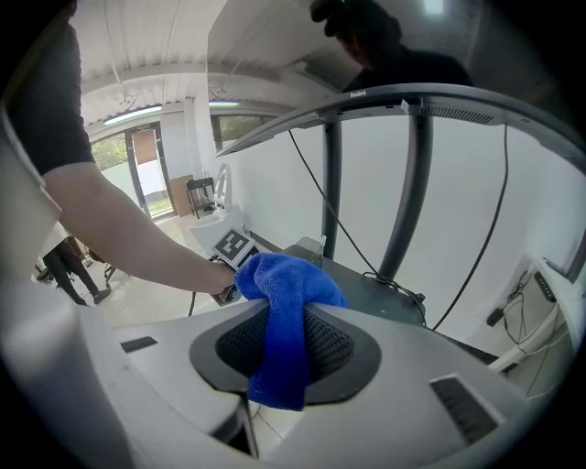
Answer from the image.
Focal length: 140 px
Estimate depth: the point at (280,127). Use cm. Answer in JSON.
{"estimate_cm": 24.1}
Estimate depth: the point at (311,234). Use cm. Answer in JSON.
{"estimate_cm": 102.3}
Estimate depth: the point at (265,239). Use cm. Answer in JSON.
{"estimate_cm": 157.4}
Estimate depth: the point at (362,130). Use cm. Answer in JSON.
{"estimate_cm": 52.6}
